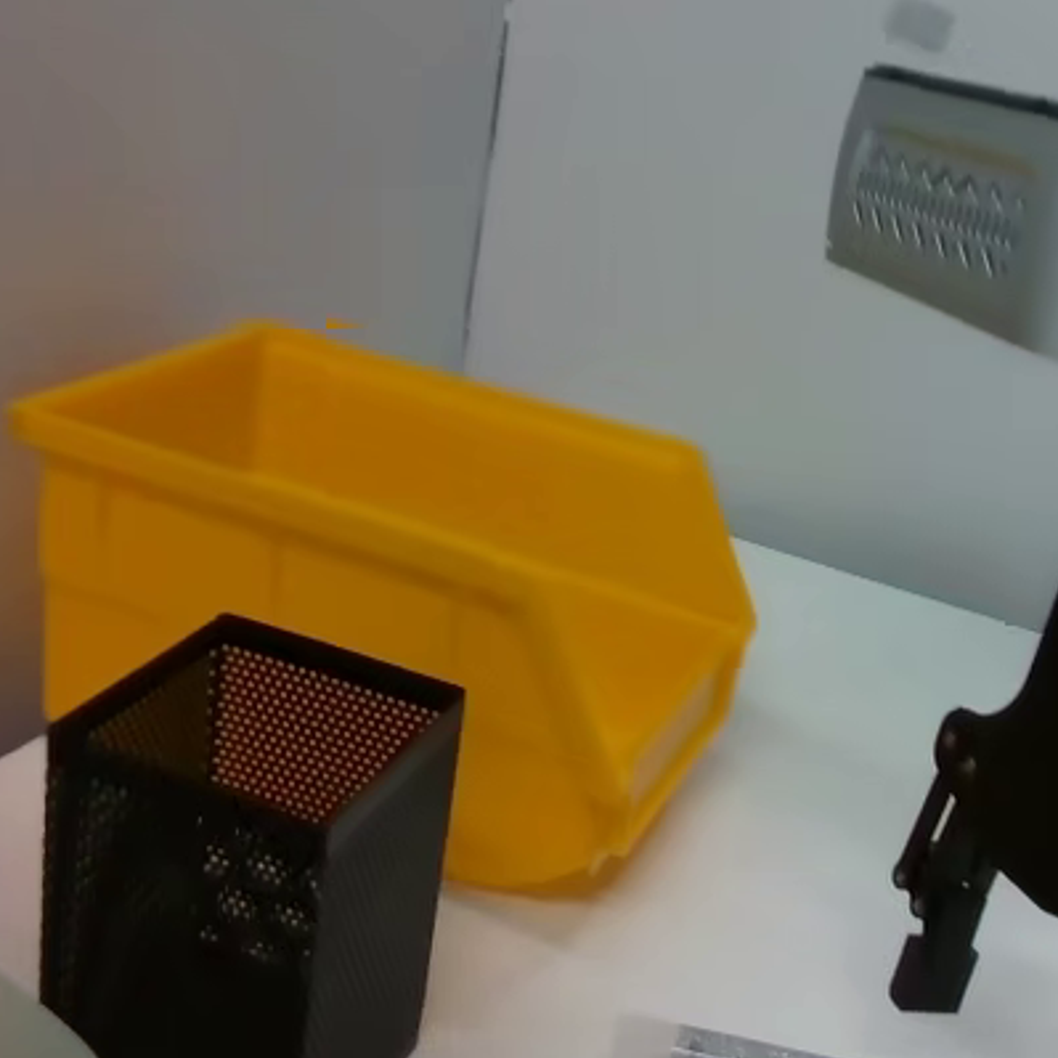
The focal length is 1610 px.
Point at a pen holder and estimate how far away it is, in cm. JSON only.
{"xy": [237, 987], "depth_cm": 36.3}
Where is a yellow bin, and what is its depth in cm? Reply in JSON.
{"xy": [192, 510], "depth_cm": 49.0}
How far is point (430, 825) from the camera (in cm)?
40.2
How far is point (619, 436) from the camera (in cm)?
57.8
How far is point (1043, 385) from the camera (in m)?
0.801
